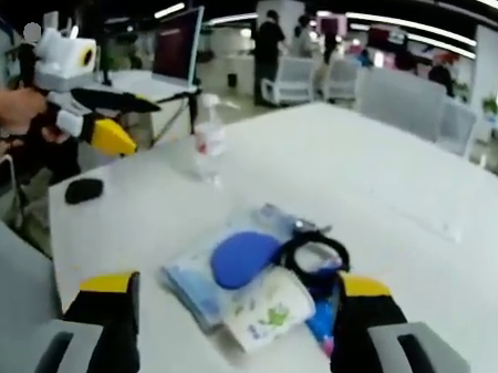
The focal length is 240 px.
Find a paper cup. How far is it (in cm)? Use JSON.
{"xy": [273, 303], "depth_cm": 19.5}
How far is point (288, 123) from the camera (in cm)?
80.0
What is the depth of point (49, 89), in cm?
19.8
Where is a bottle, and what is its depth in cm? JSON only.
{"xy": [210, 134], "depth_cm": 43.7}
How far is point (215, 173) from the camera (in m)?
0.487
